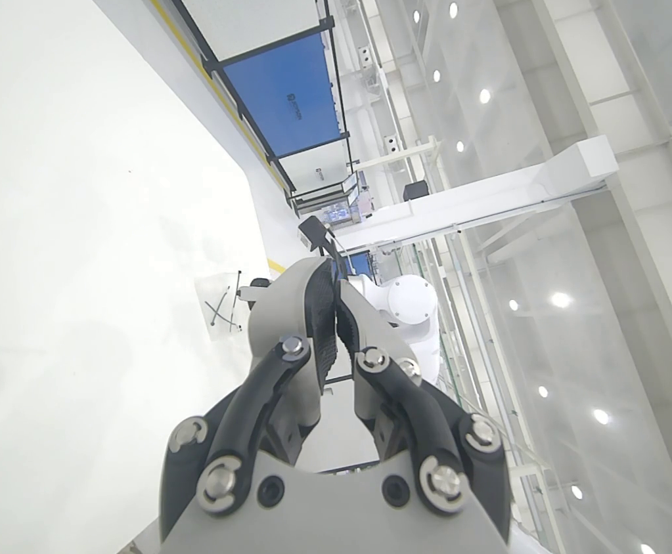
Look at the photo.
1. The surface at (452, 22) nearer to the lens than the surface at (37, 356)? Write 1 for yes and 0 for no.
0
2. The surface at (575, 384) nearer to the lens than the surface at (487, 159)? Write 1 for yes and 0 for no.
1
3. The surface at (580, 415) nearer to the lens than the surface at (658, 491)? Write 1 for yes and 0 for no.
0
